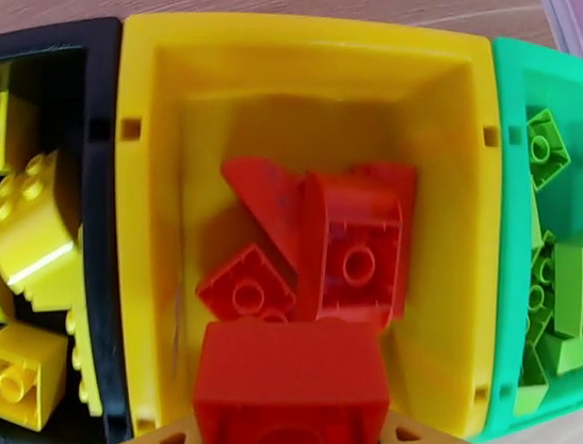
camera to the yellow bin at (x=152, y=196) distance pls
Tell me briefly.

Along the camera's viewing axis, the yellow bin at (x=152, y=196) is 0.12 m out.

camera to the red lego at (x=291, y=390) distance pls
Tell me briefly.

Along the camera's viewing axis, the red lego at (x=291, y=390) is 0.07 m out.

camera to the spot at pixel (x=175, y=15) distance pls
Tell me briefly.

Along the camera's viewing axis, the spot at pixel (x=175, y=15) is 0.12 m out.

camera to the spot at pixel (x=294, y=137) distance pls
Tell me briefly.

Along the camera's viewing axis, the spot at pixel (x=294, y=137) is 0.20 m out.

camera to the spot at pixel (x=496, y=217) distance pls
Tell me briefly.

Along the camera's viewing axis, the spot at pixel (x=496, y=217) is 0.14 m out.

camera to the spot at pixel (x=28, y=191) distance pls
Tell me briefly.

Along the camera's viewing axis, the spot at pixel (x=28, y=191) is 0.14 m out.

